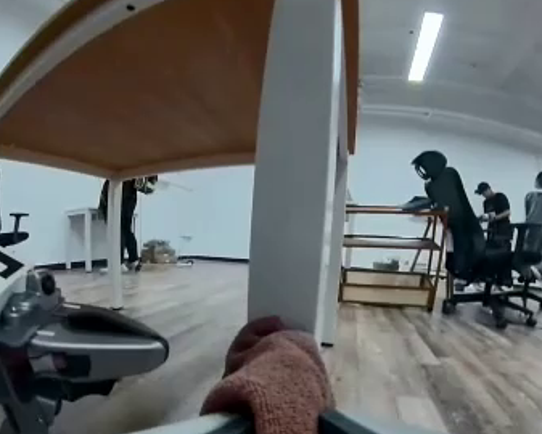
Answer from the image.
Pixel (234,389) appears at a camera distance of 8 cm.
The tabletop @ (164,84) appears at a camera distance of 54 cm.
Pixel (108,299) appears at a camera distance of 131 cm.
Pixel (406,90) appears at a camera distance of 373 cm.
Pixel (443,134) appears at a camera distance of 377 cm.
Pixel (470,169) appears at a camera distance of 351 cm.
